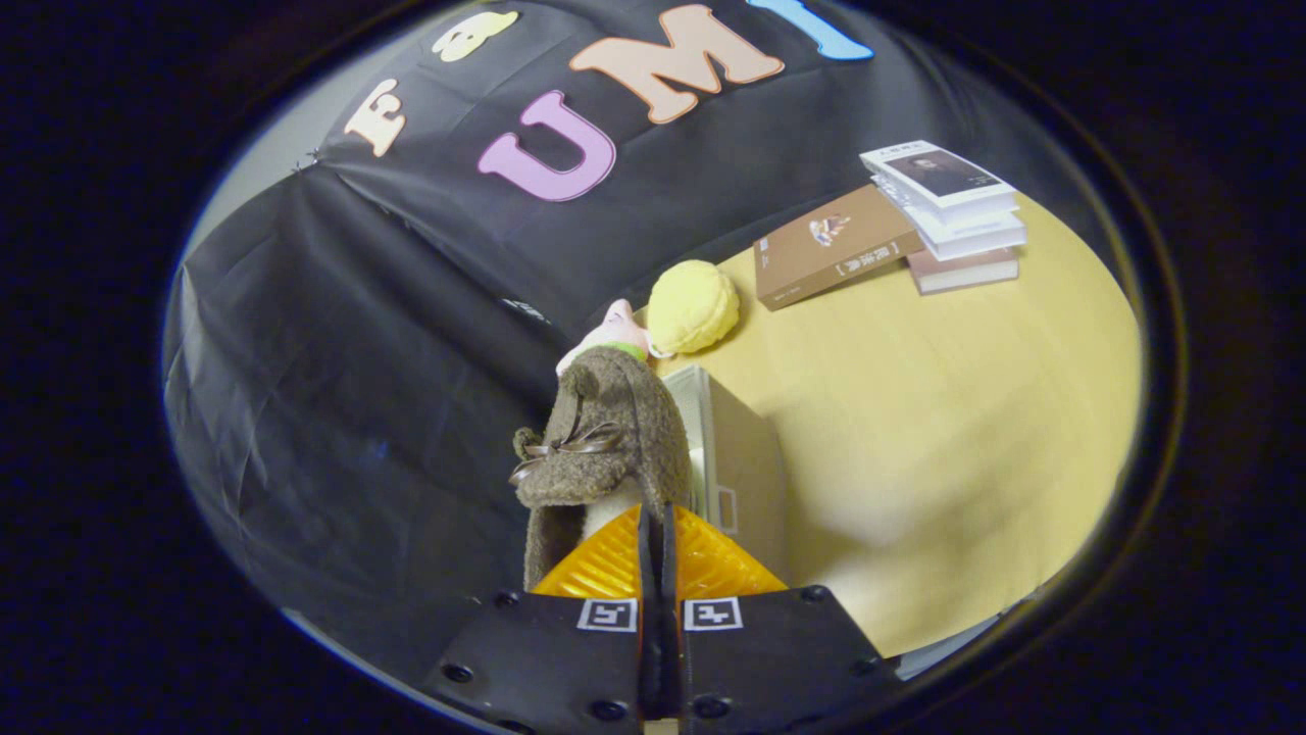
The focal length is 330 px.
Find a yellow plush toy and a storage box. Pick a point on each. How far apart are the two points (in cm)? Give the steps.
Yellow plush toy: pixel (691, 299), depth ≈ 49.3 cm
Storage box: pixel (737, 462), depth ≈ 25.7 cm
Difference across the image ≈ 21.7 cm
Depth difference = 49.3 - 25.7 = 23.6 cm
Distance = √(difference across the image² + depth difference²) = √(21.7² + 23.6²) = 32.1 cm
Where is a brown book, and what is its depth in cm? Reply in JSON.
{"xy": [854, 233], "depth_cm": 37.9}
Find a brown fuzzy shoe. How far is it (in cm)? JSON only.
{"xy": [614, 432], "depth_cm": 15.6}
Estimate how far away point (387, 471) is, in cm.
47.7
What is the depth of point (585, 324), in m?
1.065
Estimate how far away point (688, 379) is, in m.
0.284
